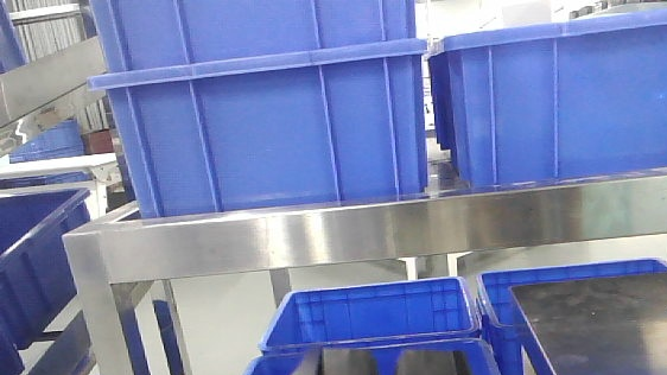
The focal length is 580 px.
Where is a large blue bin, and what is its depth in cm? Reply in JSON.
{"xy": [306, 127], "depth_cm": 62.5}
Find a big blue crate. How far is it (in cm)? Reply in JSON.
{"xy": [36, 273], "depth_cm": 104.9}
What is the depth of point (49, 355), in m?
0.942
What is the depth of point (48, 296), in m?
1.081
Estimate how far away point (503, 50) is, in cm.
60.6
